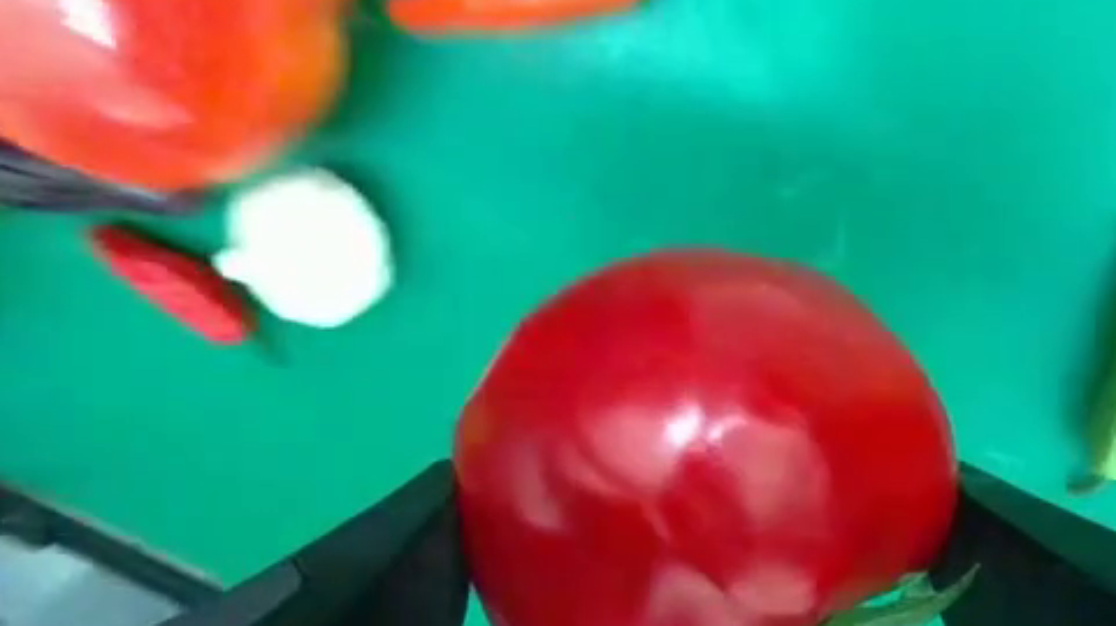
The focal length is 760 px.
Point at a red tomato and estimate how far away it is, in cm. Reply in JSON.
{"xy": [708, 495], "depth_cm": 7.9}
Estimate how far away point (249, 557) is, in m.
0.265
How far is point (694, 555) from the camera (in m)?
0.080
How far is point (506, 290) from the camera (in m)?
0.194
